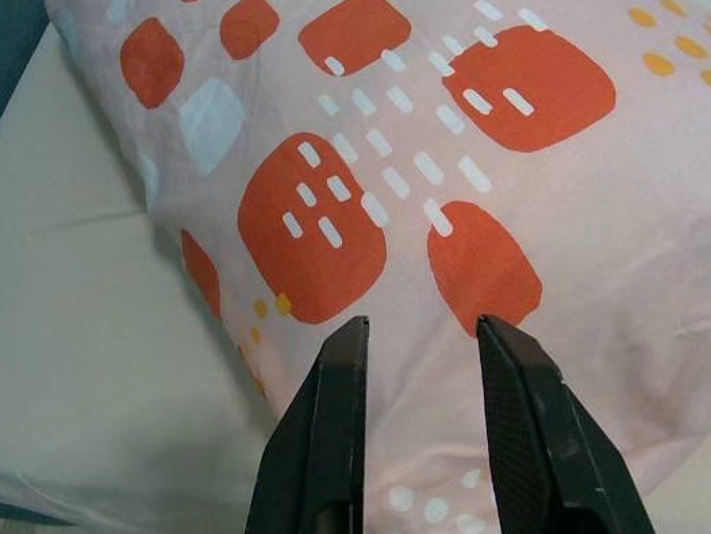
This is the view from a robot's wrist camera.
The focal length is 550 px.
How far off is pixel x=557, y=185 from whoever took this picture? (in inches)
That's 8.3 inches.
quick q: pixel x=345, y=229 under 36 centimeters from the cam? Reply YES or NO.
YES
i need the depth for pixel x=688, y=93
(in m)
Somewhere near 0.219 meters.
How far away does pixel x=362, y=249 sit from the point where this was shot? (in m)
About 0.220 meters.
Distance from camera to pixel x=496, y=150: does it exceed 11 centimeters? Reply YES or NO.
YES
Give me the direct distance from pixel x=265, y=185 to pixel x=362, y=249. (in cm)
Somewhere around 6.1 centimeters.
